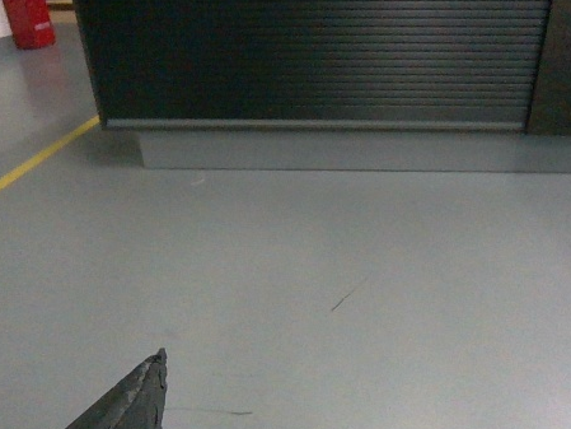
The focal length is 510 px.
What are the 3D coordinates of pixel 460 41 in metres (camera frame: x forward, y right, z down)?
(1.473, 0.502, -0.491)

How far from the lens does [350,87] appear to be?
1.585 m

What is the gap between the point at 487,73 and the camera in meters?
1.493

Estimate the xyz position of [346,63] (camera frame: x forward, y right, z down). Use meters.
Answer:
(1.558, 0.185, -0.446)

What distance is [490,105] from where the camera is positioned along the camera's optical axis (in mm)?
1527

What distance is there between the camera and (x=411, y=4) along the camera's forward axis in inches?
57.29

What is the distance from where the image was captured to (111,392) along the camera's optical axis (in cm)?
8.7

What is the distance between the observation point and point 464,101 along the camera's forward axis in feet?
5.050

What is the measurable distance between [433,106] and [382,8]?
1.042 feet

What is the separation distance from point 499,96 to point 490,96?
25 mm

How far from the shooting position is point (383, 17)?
1486 millimetres

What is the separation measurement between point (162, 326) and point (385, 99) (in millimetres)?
969

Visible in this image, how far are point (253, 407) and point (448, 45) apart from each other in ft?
3.816

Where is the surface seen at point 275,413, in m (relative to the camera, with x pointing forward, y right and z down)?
(0.800, -0.015, 0.317)

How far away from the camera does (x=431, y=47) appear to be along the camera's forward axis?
4.903 feet

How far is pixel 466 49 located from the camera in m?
1.478

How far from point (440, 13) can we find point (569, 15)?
0.339 meters
